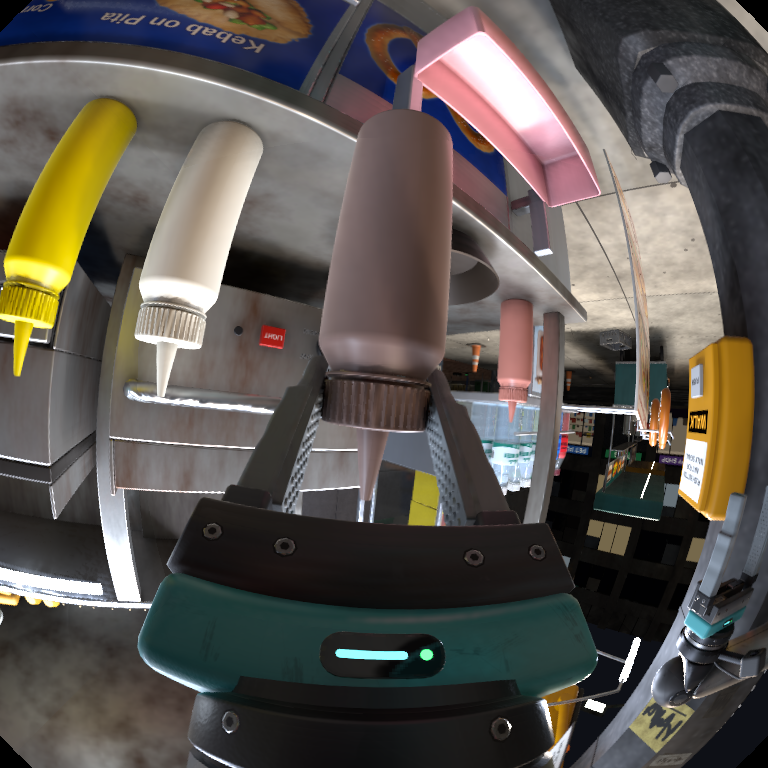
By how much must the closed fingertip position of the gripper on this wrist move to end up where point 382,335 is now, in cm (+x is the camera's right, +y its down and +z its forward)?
(0.4, -1.4, -5.3)

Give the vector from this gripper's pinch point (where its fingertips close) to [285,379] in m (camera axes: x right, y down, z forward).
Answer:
(-0.125, -0.002, 0.229)

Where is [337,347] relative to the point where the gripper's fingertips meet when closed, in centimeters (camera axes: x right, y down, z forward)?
(-1.4, -1.0, -4.5)

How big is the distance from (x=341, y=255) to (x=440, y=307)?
0.048 metres

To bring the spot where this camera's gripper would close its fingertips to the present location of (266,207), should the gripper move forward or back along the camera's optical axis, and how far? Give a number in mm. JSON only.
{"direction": "forward", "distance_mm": 116}

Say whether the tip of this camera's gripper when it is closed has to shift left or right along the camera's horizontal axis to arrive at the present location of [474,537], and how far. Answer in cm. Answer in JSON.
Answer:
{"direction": "right", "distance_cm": 2.3}

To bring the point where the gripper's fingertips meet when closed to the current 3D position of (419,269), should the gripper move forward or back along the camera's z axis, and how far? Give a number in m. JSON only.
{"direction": "back", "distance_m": 0.049}

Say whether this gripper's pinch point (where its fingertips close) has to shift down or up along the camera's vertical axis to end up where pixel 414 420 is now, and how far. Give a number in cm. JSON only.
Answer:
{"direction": "down", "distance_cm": 1.9}

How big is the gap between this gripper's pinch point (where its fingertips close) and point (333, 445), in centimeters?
29.9

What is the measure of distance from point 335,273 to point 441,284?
0.046 meters

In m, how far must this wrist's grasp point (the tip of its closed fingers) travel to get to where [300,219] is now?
0.247

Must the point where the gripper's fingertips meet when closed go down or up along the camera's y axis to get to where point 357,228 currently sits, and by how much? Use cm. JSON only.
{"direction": "up", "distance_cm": 6.2}

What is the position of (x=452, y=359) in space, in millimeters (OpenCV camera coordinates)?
(1567, -560, 7050)

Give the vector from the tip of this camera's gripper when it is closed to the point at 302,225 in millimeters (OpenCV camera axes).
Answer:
(-91, -180, 157)

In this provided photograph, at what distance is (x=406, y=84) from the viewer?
0.626 ft

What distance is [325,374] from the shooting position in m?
0.144

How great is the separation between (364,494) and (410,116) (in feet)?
0.633

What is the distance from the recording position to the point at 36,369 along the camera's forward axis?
173mm

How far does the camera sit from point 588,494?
1727.3 centimetres

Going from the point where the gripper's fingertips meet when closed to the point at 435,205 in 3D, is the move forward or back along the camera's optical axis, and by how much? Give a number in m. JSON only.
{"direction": "back", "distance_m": 0.043}
